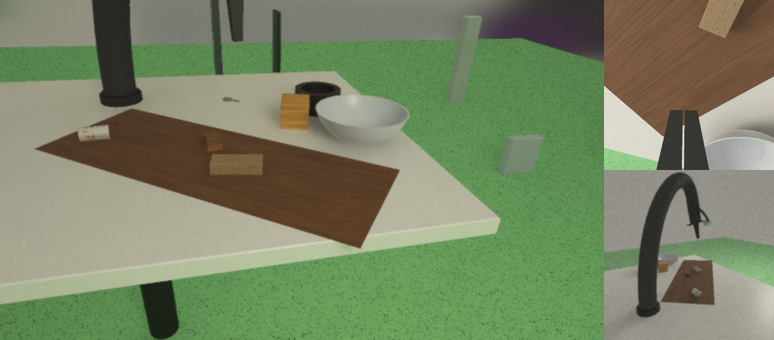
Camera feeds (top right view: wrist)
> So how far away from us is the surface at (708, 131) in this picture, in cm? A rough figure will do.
42 centimeters.
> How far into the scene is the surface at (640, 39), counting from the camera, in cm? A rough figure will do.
34 centimeters.
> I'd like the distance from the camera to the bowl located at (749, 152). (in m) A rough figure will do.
0.43 meters.
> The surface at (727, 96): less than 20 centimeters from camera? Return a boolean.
False
